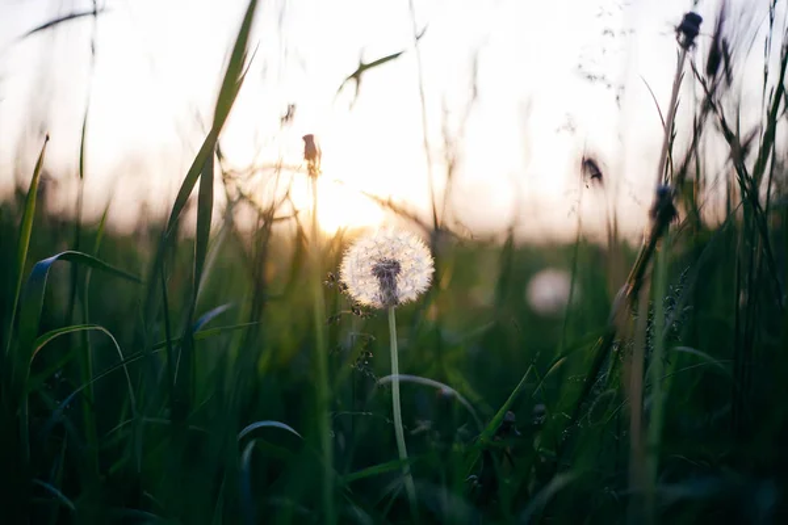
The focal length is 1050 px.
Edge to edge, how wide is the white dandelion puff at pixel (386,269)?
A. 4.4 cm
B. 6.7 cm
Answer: A
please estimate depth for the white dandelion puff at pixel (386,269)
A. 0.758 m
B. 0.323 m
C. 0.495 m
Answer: C
